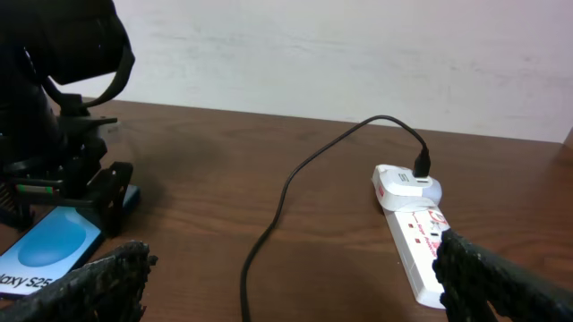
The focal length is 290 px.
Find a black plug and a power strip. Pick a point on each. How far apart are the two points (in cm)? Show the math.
Black plug: at (423, 162), depth ≈ 36.3 cm
Power strip: at (408, 195), depth ≈ 33.9 cm
Difference across the image ≈ 4.8 cm
Depth difference = 36.3 − 33.9 = 2.4 cm
Total distance = √(difference across the image² + depth difference²) = √(4.8² + 2.4²) = 5.4 cm
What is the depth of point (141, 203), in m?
0.35
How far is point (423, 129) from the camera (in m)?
0.62
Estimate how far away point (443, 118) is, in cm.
61.1
